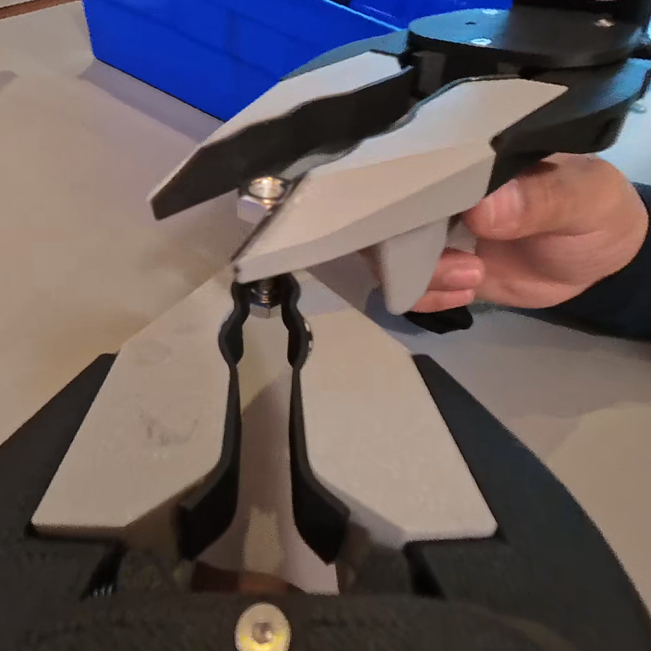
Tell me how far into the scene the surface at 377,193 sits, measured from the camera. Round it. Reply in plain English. The distance between the lens and the surface at 377,193 is 11 cm.
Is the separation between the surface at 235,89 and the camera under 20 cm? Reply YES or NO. NO
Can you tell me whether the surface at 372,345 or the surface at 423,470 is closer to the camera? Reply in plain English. Of the two, the surface at 372,345 and the surface at 423,470, the one nearest the camera is the surface at 423,470.
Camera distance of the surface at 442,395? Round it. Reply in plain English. Measured from the camera, the surface at 442,395 is 9 cm away.
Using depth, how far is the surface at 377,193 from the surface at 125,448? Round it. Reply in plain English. The Euclidean distance from the surface at 377,193 to the surface at 125,448 measures 7 cm.
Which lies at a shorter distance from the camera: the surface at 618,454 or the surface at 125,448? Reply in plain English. Comparing the surface at 618,454 with the surface at 125,448, the nearer to the camera is the surface at 125,448.
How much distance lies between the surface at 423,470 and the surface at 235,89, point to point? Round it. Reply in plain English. The estimated distance from the surface at 235,89 to the surface at 423,470 is 31 cm.
